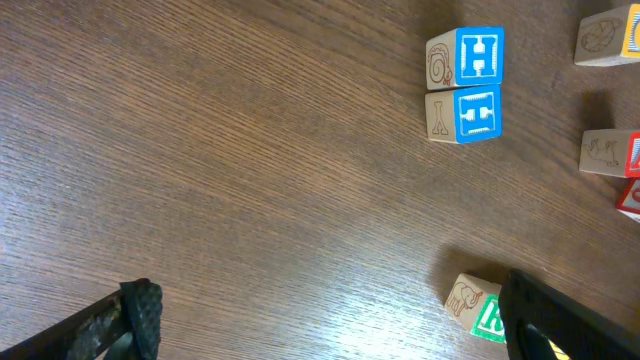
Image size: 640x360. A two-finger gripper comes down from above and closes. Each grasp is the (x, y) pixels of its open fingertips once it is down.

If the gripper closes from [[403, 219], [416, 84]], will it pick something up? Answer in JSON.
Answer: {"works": false, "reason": "slips"}

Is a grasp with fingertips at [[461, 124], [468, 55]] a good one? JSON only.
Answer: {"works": false, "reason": "too_narrow"}

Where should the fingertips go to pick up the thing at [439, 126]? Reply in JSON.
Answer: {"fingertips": [[425, 25], [465, 153]]}

